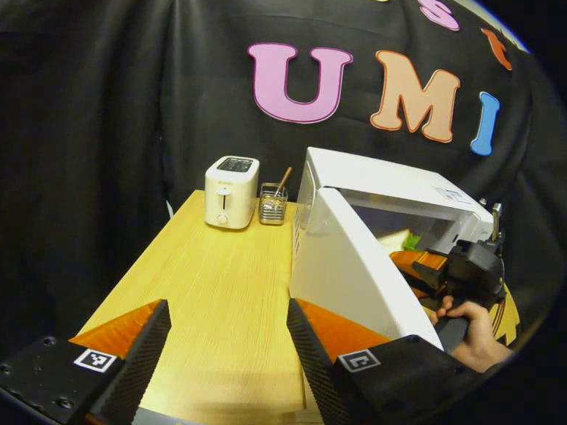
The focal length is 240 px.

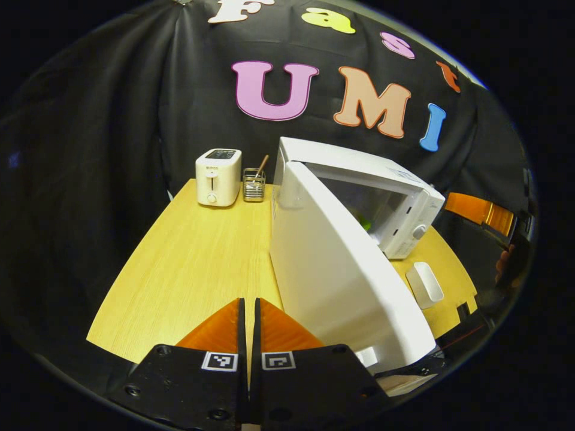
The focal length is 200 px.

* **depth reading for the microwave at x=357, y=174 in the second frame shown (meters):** 0.353
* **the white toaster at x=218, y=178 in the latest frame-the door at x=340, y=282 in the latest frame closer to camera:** door
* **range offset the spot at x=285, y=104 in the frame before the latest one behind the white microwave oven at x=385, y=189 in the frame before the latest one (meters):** 0.312
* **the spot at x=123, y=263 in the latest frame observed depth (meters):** 0.502
